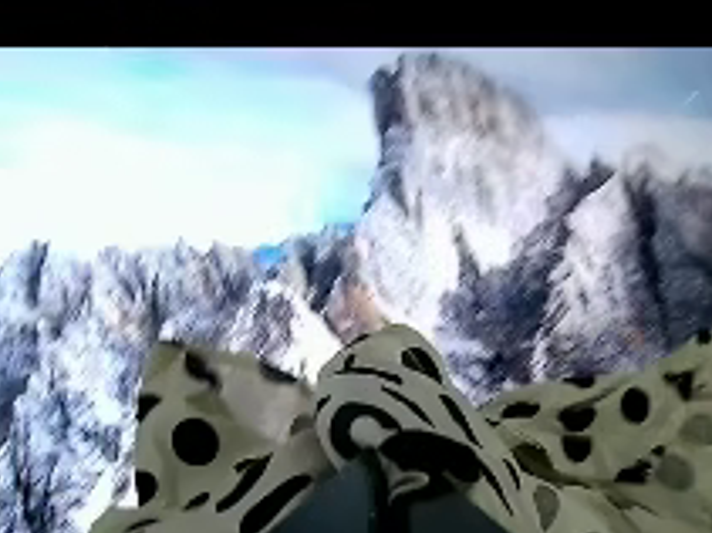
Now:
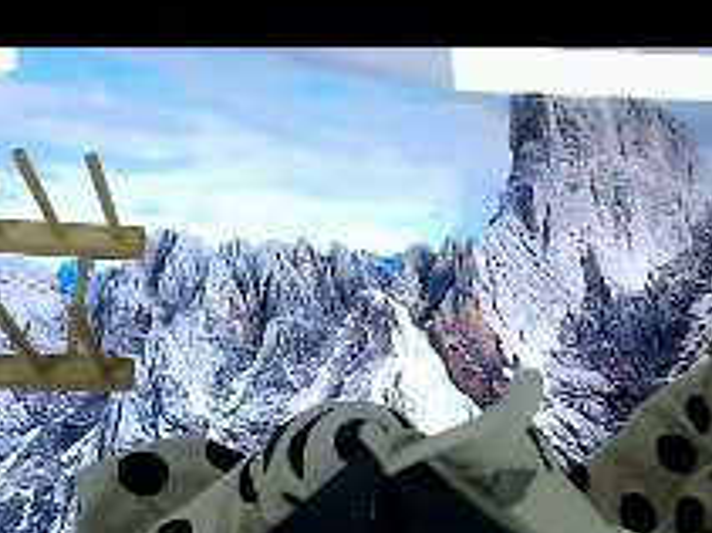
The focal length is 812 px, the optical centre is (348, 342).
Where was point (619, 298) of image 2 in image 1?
[488, 272]
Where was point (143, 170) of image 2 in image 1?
[1, 169]
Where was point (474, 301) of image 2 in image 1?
[361, 286]
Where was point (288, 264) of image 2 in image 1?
[172, 265]
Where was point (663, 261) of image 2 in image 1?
[522, 234]
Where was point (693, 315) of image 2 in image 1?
[551, 282]
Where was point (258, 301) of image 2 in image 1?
[147, 305]
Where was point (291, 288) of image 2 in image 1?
[180, 288]
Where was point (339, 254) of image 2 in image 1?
[220, 252]
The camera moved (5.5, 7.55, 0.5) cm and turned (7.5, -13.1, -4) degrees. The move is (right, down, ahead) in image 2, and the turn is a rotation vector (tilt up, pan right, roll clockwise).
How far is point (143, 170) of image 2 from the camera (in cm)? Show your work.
In image 1: (1, 169)
Lens distortion: small
Corrected for the turn = (1, 169) rotated by (-7.5, 13.1, 4) degrees = (217, 270)
Parallax in y = 270 - 170 = 100 px
Pixels from centre = 270 - 342 = -72 px
Depth = (focal length * move down - pixels from centre * move ahead) / parallax = (812 * 7.55 - (-72) * 0.5) / 100 = (6130.6 - (-36)) / 100 = 6166.6 / 100 = 61.7 cm
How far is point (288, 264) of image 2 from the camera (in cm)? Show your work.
In image 1: (172, 265)
Lens distortion: small
Corrected for the turn = (172, 265) rotated by (-7.5, 13.1, 4) degrees = (363, 367)
Parallax in y = 367 - 264 = 103 px
Pixels from centre = 367 - 342 = 25 px
Depth = (focal length * move down - pixels from centre * move ahead) / parallax = (812 * 7.55 - 25 * 0.5) / 103 = (6130.6 - 12.5) / 103 = 6118.1 / 103 = 59.4 cm
